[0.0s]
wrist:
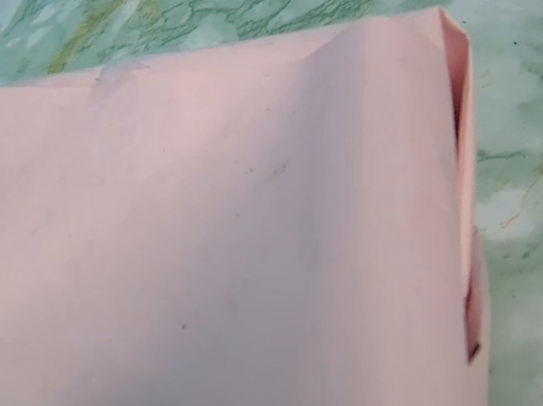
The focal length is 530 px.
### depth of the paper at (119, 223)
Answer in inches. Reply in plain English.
Relative to the camera, the paper at (119, 223) sits at a depth of 5 in.

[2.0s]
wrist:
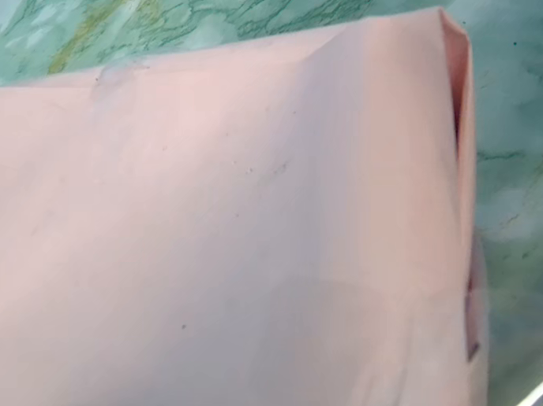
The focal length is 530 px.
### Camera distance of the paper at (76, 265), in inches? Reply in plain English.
The paper at (76, 265) appears at a camera distance of 5 in.

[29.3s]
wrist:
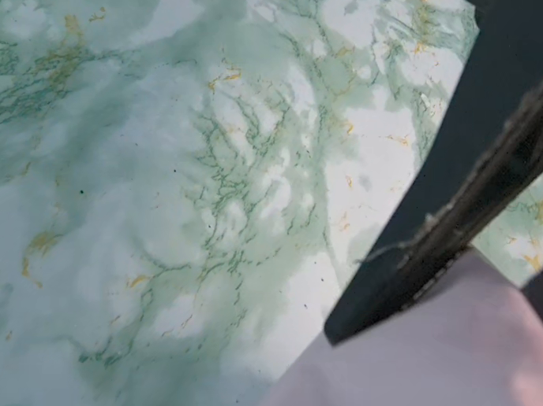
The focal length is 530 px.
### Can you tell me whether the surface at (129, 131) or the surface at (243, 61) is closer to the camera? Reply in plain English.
Comparing how far the surface at (129, 131) and the surface at (243, 61) are from the camera, the nearer is the surface at (129, 131).

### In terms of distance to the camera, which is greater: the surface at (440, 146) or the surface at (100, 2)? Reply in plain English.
Comparing the surface at (440, 146) with the surface at (100, 2), the object at greater depth is the surface at (100, 2).

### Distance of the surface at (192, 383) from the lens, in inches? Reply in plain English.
Seen from the camera, the surface at (192, 383) lies at a depth of 9 in.

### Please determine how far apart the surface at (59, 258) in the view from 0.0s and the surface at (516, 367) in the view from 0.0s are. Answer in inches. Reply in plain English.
The 3D distance between the surface at (59, 258) in the view from 0.0s and the surface at (516, 367) in the view from 0.0s comes to 5 in.

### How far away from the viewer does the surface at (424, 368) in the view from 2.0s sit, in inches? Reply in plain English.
The camera sees the surface at (424, 368) in the view from 2.0s at a depth of 3 in.

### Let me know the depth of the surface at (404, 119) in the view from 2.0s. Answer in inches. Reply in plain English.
Measured from the camera, the surface at (404, 119) in the view from 2.0s is 4 in away.

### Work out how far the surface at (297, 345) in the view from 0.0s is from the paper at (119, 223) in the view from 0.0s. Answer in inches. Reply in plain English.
The real-world distance between the surface at (297, 345) in the view from 0.0s and the paper at (119, 223) in the view from 0.0s is approximately 2 in.

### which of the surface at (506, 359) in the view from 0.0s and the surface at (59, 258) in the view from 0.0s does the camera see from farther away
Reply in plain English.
In terms of distance to the camera, between the surface at (506, 359) in the view from 0.0s and the surface at (59, 258) in the view from 0.0s the larger belongs to the surface at (506, 359) in the view from 0.0s.

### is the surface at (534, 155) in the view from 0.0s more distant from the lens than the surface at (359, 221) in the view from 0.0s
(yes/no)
Yes.

